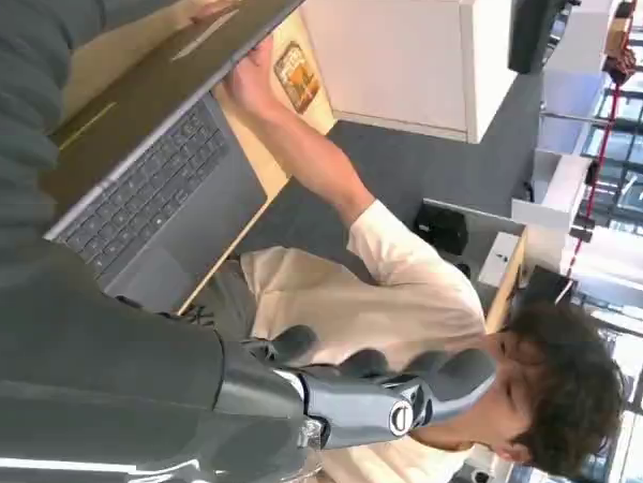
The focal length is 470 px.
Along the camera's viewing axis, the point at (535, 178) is 599cm out.
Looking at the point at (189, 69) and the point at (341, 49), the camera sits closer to the point at (189, 69).
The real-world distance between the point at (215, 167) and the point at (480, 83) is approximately 36cm.
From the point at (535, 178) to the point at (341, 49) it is 608cm.
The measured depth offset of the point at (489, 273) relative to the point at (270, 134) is 221cm.
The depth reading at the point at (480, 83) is 59cm.
